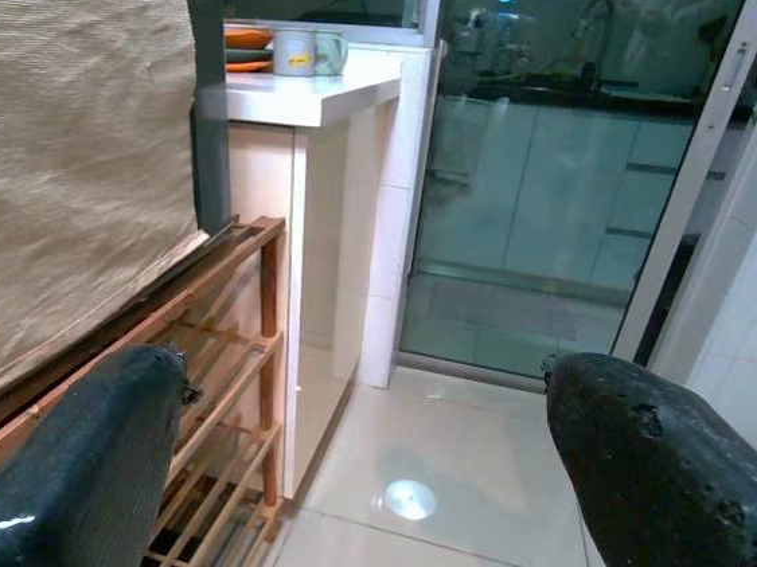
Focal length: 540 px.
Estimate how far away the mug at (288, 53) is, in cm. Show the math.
True size ≈ 7.3 cm
Edges: (274, 53), (315, 53)
Apparent size = 315 − 274 = 41 px
Distance from the camera = focal length × true size ÷ apparent size = 540 × 7.3 ÷ 41 = 96.1 cm
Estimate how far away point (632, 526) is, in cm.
7.5
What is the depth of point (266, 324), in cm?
81.6
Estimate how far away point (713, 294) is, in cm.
107.1
